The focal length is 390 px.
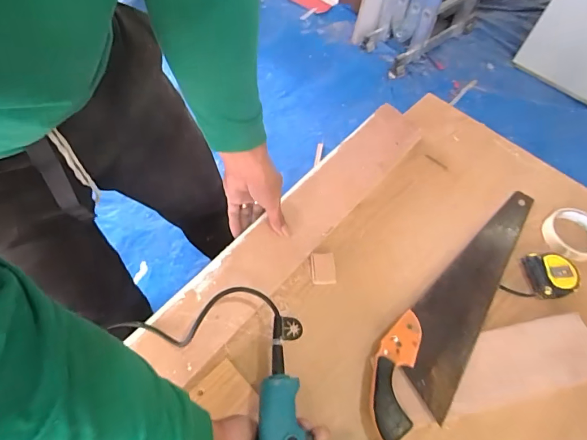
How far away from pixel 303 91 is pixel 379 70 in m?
0.368

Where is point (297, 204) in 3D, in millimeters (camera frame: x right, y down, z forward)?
(7, -26, 654)

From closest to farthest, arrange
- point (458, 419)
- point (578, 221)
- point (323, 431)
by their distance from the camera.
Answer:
1. point (323, 431)
2. point (458, 419)
3. point (578, 221)

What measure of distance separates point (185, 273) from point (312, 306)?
2.509 feet

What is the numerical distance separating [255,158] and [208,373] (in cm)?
29.8

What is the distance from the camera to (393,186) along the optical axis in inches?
27.78

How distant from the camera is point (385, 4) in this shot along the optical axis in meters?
1.699

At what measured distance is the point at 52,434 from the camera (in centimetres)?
26.3

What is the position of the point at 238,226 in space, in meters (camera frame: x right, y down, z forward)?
(-0.088, 0.010, 0.627)

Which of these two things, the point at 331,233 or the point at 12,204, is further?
the point at 331,233

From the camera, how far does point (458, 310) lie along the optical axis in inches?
23.01

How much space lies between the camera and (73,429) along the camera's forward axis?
10.69 inches

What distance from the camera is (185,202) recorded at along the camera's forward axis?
758 mm

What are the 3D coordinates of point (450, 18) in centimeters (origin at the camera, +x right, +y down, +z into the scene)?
(76.8, -98.4, 185.4)

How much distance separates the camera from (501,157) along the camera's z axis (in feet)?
2.497

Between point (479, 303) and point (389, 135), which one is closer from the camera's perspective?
point (479, 303)

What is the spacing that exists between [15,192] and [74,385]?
0.310 m

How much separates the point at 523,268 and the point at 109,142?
0.660 meters

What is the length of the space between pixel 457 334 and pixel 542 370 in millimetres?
121

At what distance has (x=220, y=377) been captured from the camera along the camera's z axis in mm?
518

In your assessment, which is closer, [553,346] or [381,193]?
[553,346]

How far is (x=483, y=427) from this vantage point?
0.524m

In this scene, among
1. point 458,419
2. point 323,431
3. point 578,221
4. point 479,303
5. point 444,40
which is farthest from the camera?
point 444,40
